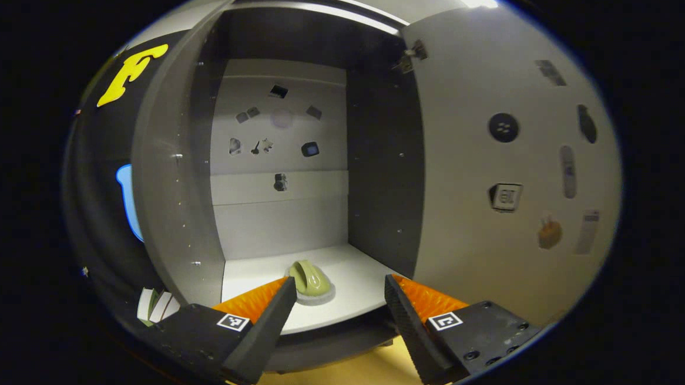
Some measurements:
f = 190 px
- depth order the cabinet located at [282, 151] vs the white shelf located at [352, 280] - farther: the cabinet
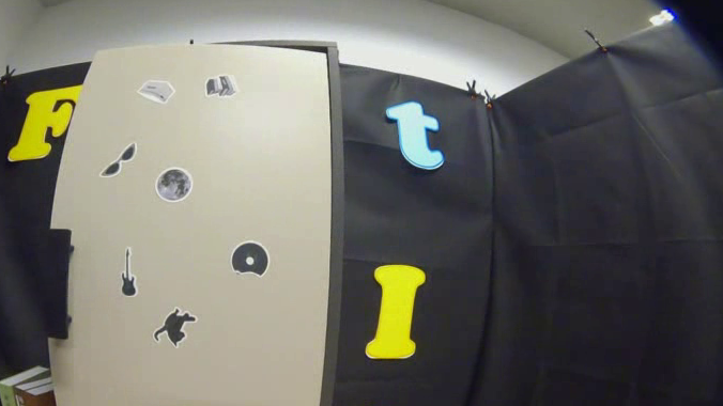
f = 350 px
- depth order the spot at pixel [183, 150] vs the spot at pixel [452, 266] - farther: the spot at pixel [452, 266]
